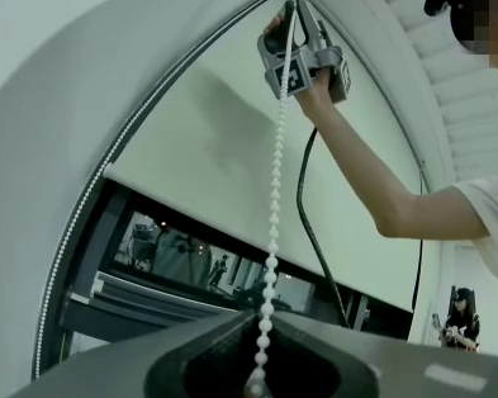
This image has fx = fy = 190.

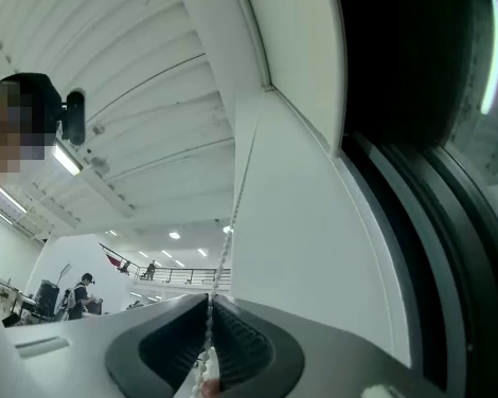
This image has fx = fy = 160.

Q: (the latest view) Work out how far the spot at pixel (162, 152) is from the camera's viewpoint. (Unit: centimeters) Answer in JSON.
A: {"result_cm": 140.8}
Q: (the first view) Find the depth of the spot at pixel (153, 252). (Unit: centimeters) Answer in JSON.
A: {"result_cm": 31.0}
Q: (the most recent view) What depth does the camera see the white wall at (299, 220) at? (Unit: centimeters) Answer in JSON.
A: {"result_cm": 25.3}
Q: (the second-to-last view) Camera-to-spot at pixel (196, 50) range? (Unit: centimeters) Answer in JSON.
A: {"result_cm": 33.6}
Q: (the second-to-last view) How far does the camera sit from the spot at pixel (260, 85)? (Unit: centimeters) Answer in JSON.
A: {"result_cm": 39.9}
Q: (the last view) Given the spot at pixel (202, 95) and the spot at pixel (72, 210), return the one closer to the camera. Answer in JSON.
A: {"result": "spot at pixel (202, 95)"}
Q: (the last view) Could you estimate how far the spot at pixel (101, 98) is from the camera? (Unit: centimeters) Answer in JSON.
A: {"result_cm": 90.9}
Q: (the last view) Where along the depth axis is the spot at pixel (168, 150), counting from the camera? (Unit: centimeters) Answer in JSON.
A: {"result_cm": 141.0}
